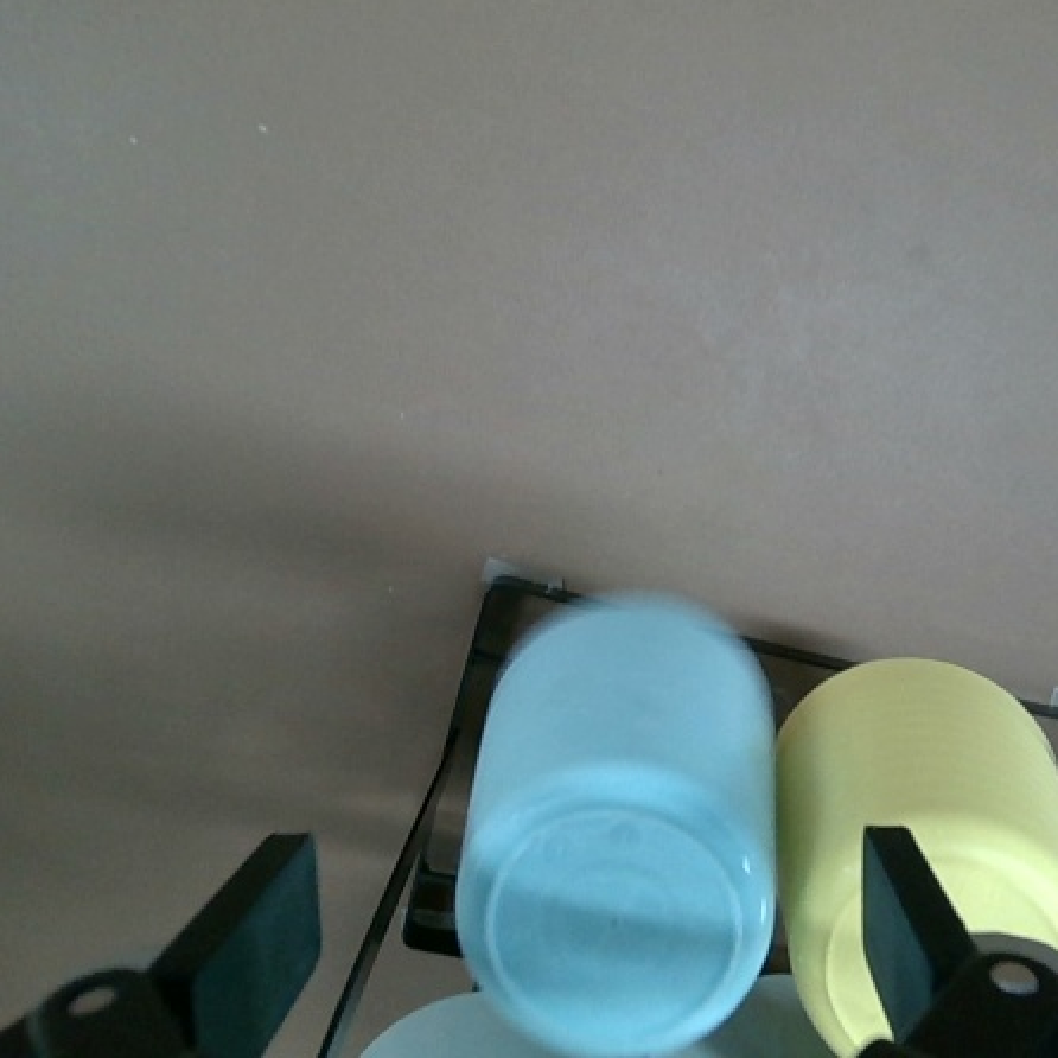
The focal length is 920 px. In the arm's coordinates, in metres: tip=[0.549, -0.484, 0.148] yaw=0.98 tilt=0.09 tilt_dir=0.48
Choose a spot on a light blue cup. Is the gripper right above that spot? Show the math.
Light blue cup: at (615, 890)
Spot straight below the gripper: (594, 827)
Gap right in the picture ≈ 0.004 m
Gap up in the picture ≈ -0.013 m
Picture right, in the arm's axes = (cos(yaw), sin(yaw)) = (cos(0.98), sin(0.98)) = (0.557, 0.830)
Picture up, in the arm's axes = (-sin(yaw), cos(yaw)) = (-0.830, 0.557)
Move = gap right × picture right + gap up × picture up = 0.004 × (0.557, 0.830) + (-0.013) × (-0.830, 0.557) = (0.013, -0.004) m
Goal = tip + move = (0.549, -0.484) + (0.013, -0.004) = (0.562, -0.488) m
Length of the move = √(0.013² + (-0.004)²) = 0.014 m
Lined up (within 0.02 m)? 0.014 < 0.02, so yes
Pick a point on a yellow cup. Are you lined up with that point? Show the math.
Yellow cup: at (912, 743)
Spot straight below the gripper: (594, 827)
Gap right in the picture ≈ 0.068 m
Gap up in the picture ≈ 0.005 m
Picture right, in the arm's axes = (cos(yaw), sin(yaw)) = (cos(0.98), sin(0.98)) = (0.557, 0.830)
Picture up, in the arm's axes = (-sin(yaw), cos(yaw)) = (-0.830, 0.557)
Move = gap right × picture right + gap up × picture up = 0.068 × (0.557, 0.830) + 0.005 × (-0.830, 0.557) = (0.034, 0.059) m
Goal = tip + move = (0.549, -0.484) + (0.034, 0.059) = (0.583, -0.425) m
Length of the move = √(0.034² + 0.059²) = 0.068 m
Lined up (within 0.02 m)? 0.068 ≥ 0.02, so no
